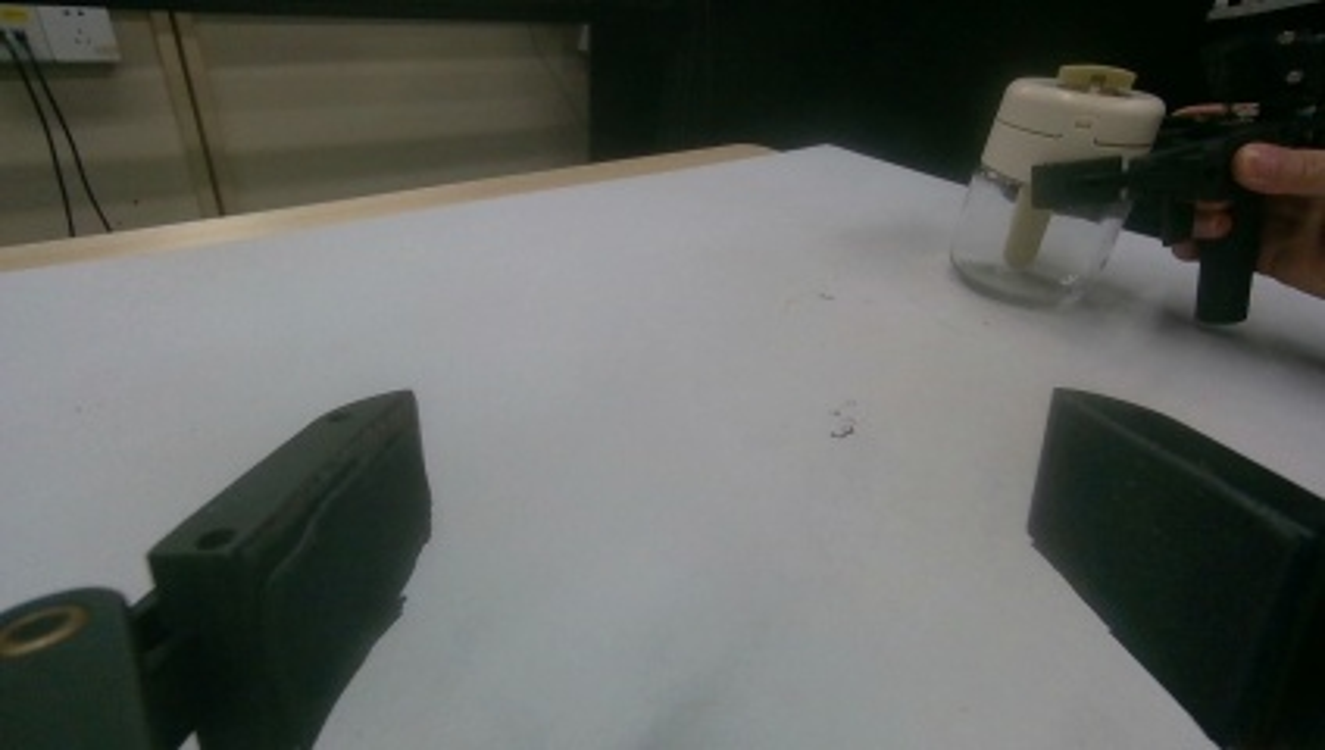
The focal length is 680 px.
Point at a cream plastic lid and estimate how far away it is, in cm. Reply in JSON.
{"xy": [1073, 117], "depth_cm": 34.7}
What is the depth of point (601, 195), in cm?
49.5
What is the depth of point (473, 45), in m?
1.574
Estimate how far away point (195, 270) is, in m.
0.335
